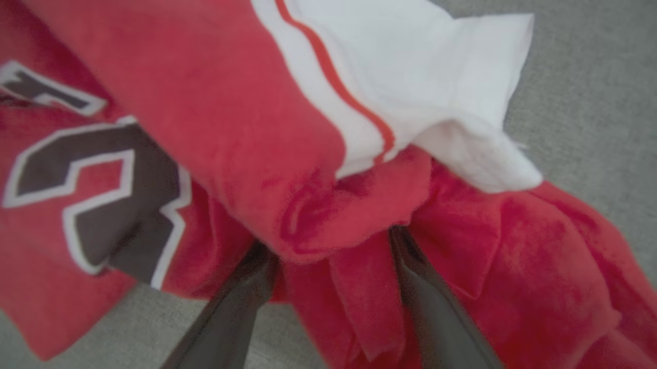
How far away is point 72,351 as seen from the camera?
10.6 centimetres

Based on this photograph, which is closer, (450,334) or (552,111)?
(450,334)

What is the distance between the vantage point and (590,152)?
97 millimetres

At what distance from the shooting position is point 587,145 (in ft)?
0.318

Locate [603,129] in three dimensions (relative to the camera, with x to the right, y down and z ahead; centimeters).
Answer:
(11.1, -2.2, 9.8)

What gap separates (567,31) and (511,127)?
0.177ft

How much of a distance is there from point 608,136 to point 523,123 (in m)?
0.036

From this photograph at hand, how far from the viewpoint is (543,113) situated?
99mm

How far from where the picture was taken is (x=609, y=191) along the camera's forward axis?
0.095 metres

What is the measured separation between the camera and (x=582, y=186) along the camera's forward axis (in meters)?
0.095

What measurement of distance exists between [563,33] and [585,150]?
0.052m

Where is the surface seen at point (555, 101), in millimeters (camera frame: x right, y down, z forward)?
(92, -33, 100)

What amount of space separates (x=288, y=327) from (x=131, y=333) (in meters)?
0.068

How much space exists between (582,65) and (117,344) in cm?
22.9

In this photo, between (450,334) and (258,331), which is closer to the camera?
(450,334)

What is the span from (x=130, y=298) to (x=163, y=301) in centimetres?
1.7

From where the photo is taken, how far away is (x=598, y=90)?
10.0 centimetres

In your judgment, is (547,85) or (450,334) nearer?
(450,334)

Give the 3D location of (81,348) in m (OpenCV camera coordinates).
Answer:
(-0.108, 0.073, 0.106)

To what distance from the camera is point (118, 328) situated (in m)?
0.104

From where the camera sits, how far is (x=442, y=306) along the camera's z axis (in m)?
0.066
